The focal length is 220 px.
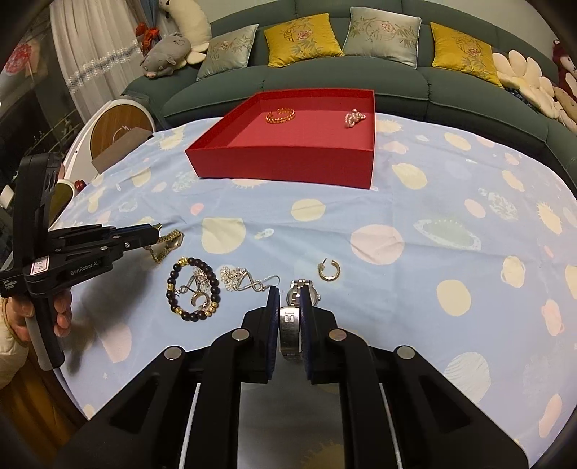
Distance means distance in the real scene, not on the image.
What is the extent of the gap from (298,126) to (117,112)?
1164mm

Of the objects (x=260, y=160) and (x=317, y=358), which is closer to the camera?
(x=317, y=358)

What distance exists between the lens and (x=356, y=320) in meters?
0.14

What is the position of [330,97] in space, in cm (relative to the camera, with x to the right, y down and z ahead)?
(7.9, -25.7, 35.5)

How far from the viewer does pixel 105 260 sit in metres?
0.12

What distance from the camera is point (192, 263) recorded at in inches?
7.90

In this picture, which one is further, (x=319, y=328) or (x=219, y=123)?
(x=219, y=123)

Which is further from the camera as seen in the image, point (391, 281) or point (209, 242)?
point (209, 242)

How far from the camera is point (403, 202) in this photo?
20.5 centimetres

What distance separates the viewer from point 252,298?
17.0 centimetres

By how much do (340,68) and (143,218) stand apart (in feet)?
3.02

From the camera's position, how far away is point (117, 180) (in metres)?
0.39

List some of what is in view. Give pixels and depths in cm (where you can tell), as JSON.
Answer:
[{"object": "silver chain", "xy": [242, 280]}, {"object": "dark bead bracelet", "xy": [193, 292]}, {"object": "gold hoop earring", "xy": [329, 271]}, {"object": "gold watch", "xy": [168, 245], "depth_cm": 22.5}, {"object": "silver watch", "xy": [291, 325], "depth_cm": 9.9}]

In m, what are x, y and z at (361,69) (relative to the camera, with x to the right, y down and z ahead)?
(0.301, -0.677, 0.695)

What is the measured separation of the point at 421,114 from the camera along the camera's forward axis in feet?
2.25

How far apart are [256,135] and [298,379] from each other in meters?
0.36

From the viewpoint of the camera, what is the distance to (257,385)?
126 mm

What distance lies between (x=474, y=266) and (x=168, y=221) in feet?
1.11
